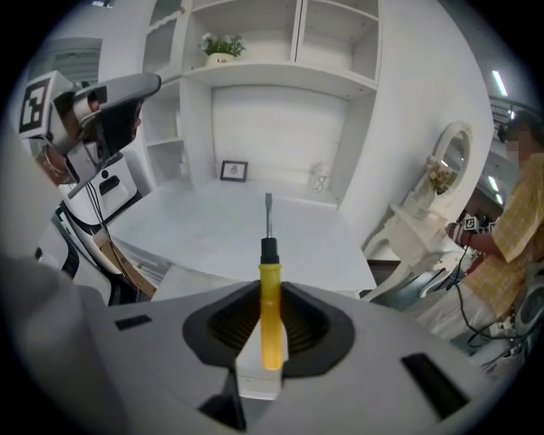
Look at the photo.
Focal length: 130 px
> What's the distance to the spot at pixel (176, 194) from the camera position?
~20.9 in.
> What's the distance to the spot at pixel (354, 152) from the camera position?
~17.2 in.
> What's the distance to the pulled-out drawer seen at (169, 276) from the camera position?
~11.5 in.
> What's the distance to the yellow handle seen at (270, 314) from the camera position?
~3.9 in.
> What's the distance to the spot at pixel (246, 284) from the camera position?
~3.9 in.
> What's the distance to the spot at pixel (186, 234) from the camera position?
~14.2 in.
